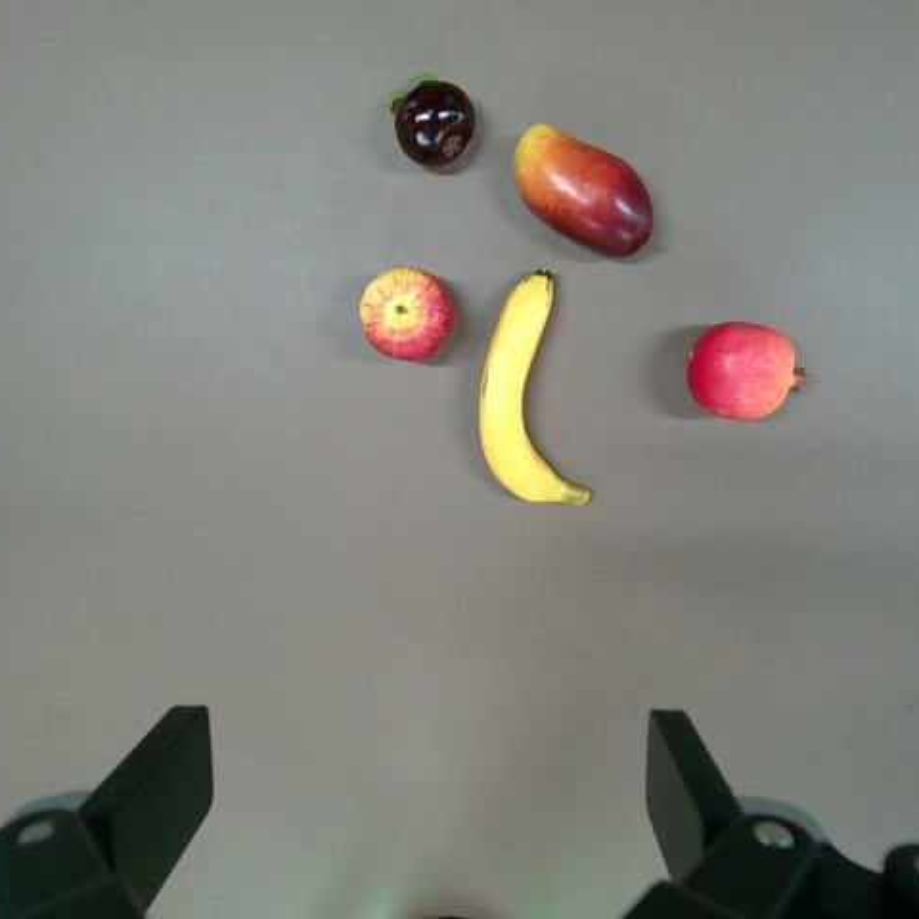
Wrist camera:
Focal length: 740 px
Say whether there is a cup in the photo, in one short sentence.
No, there is no cup in the photo.

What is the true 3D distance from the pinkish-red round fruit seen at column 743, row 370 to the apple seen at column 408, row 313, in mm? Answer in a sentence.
Measured point to point, the pinkish-red round fruit seen at column 743, row 370 and the apple seen at column 408, row 313 are 250 millimetres apart.

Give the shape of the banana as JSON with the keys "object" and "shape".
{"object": "banana", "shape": "long and curved"}

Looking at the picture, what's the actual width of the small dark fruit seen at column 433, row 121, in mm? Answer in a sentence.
Edge to edge, the small dark fruit seen at column 433, row 121 spans 60 millimetres.

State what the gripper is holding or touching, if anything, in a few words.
Nothing; the gripper is empty.

